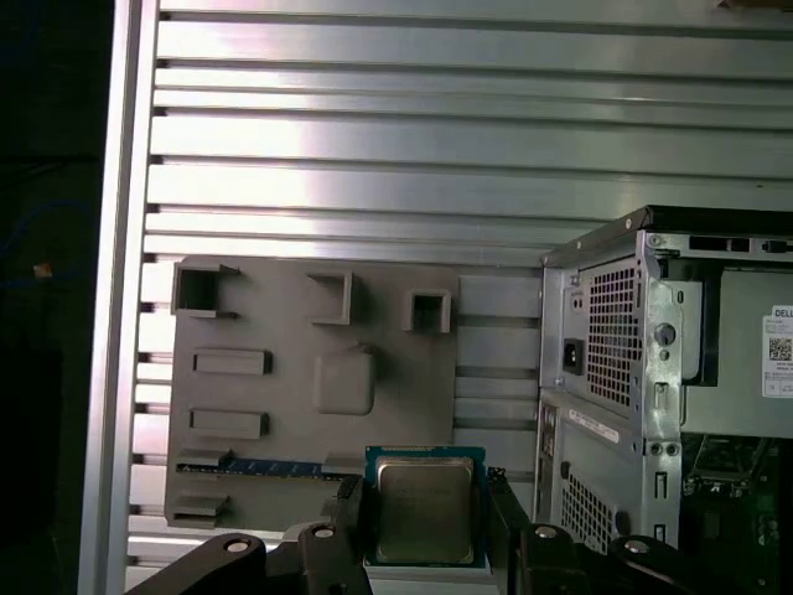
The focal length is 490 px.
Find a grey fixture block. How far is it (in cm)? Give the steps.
Position in the image: (254, 362)
Edges: (193, 360), (271, 363)
Apparent size = √((271 − 193)² + (363 − 360)²) = 78 px
True size ≈ 5.9 cm
Distance from the camera = focal length × true size ÷ apparent size = 490 × 5.9 ÷ 78 = 37.1 cm
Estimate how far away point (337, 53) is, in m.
0.395
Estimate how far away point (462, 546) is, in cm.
14.8
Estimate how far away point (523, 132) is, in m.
0.391
